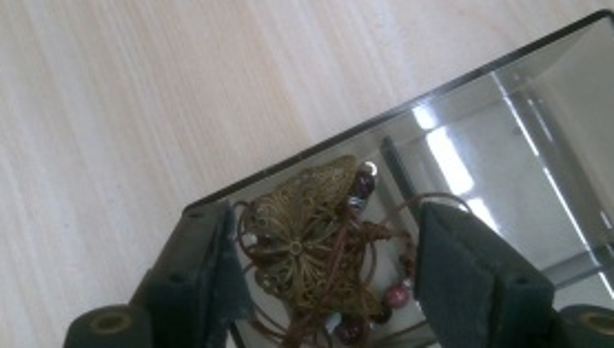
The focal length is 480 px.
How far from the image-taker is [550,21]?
176 mm

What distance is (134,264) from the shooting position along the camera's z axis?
0.566 feet

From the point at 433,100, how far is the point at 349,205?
0.036 metres

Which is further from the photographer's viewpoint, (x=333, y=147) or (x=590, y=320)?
(x=333, y=147)

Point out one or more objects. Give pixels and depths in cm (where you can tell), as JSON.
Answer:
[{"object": "pendant", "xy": [307, 240], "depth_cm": 14.1}, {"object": "smoky clear box", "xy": [586, 140]}]

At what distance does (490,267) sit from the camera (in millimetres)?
74

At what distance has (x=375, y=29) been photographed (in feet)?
0.589

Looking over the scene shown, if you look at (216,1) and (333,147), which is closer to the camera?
(333,147)

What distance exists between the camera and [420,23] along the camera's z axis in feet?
0.586

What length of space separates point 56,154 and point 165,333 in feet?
0.454

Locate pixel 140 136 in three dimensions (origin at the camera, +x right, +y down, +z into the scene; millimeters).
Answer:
(-63, -14, 180)

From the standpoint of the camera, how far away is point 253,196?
5.51 inches

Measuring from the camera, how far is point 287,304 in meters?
0.147

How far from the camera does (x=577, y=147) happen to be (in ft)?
0.545

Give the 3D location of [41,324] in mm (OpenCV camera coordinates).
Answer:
(-100, 57, 172)

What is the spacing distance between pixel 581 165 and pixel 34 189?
19.7 cm

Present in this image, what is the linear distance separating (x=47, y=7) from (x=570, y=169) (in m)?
0.203

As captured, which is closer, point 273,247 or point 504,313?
point 504,313
